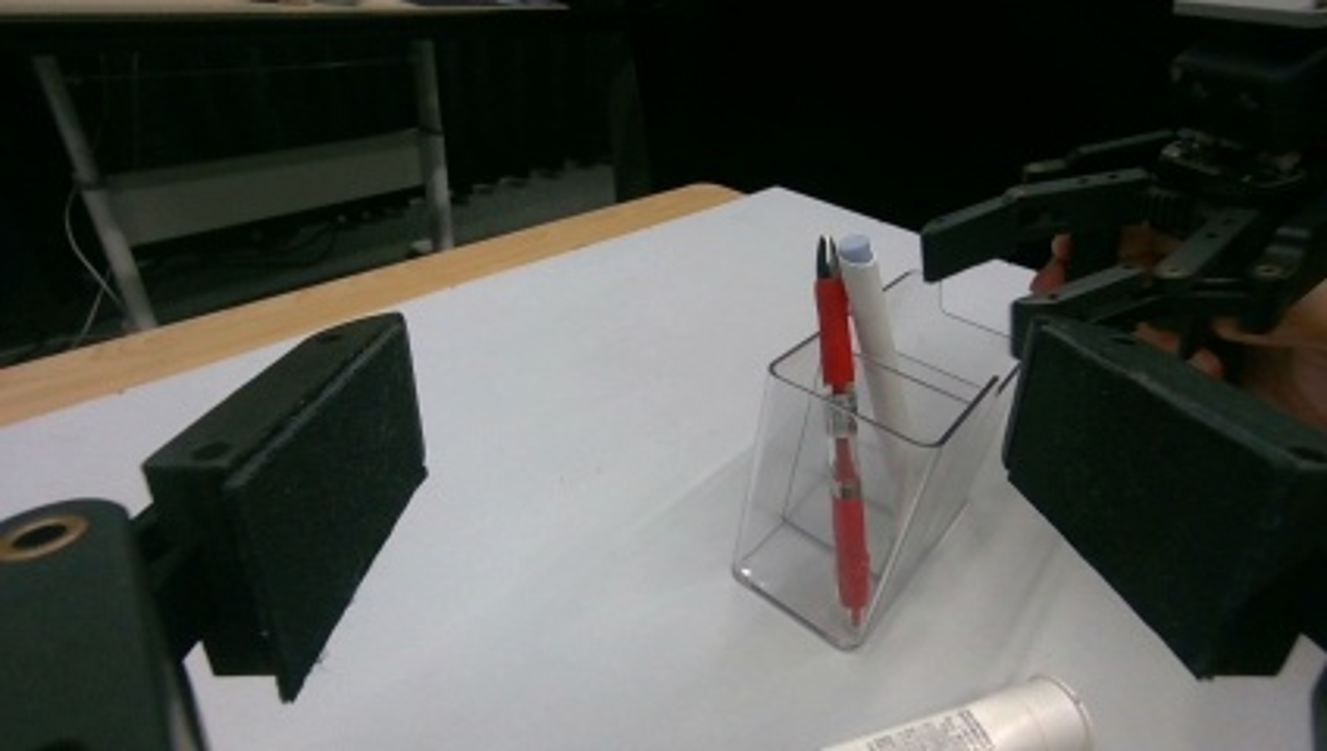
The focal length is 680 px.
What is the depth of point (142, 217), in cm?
151.8
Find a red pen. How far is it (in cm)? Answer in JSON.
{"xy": [830, 292], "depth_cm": 24.6}
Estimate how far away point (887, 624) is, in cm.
27.2
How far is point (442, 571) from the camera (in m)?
0.280
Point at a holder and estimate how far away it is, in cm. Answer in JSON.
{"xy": [915, 445], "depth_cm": 20.4}
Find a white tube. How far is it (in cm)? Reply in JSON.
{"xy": [1031, 718], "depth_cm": 21.6}
